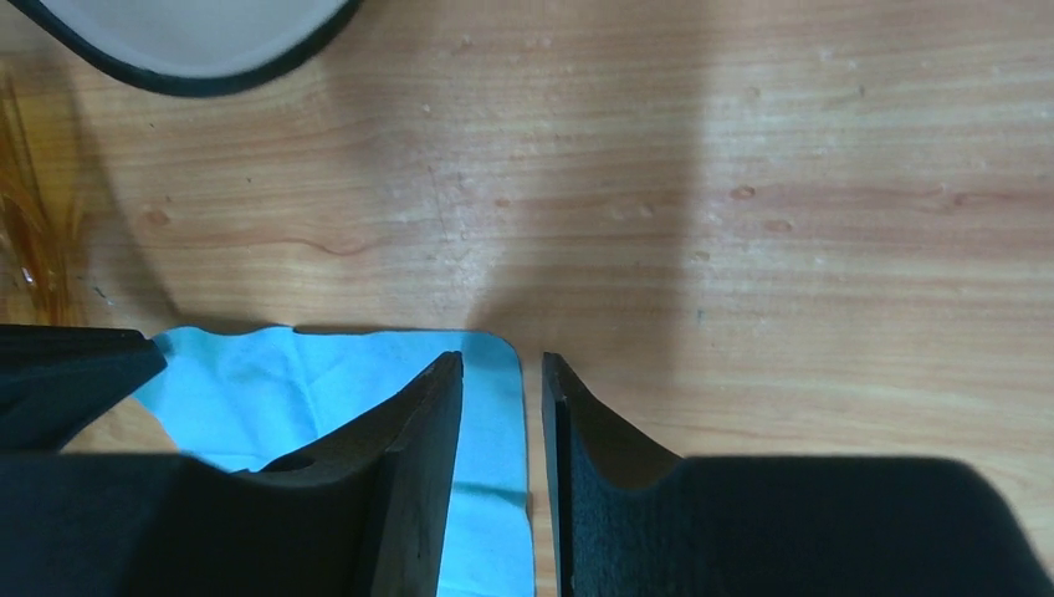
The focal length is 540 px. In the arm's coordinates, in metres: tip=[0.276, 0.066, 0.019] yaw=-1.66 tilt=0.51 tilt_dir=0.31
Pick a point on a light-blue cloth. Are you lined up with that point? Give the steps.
Light-blue cloth: at (311, 387)
Where the gripper would land: (505, 357)
Error right in the picture ≈ -0.066 m
Error up in the picture ≈ -0.019 m
Picture right, in the arm's axes = (cos(yaw), sin(yaw)) = (cos(-1.66), sin(-1.66)) = (-0.089, -0.996)
Picture up, in the arm's axes = (-sin(yaw), cos(yaw)) = (0.996, -0.089)
Move = error right · picture right + error up · picture up = -0.066 · (-0.089, -0.996) + (-0.019) · (0.996, -0.089) = (-0.013, 0.067) m
Goal = tip + move = (0.276, 0.066) + (-0.013, 0.067) = (0.263, 0.133) m
Length of the move = √((-0.013)² + 0.067²) = 0.068 m
Lined up (within 0.02 m)? 0.068 ≥ 0.02, so no
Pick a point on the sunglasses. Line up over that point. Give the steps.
Sunglasses: at (39, 236)
Where the gripper would land: (505, 357)
Error right in the picture ≈ -0.148 m
Error up in the picture ≈ 0.028 m
Picture right, in the arm's axes = (cos(yaw), sin(yaw)) = (cos(-1.66), sin(-1.66)) = (-0.089, -0.996)
Picture up, in the arm's axes = (-sin(yaw), cos(yaw)) = (0.996, -0.089)
Move = error right · picture right + error up · picture up = -0.148 · (-0.089, -0.996) + 0.028 · (0.996, -0.089) = (0.041, 0.145) m
Goal = tip + move = (0.276, 0.066) + (0.041, 0.145) = (0.317, 0.211) m
Length of the move = √(0.041² + 0.145²) = 0.151 m
Already lined up (within 0.02 m)? 0.151 ≥ 0.02, so no
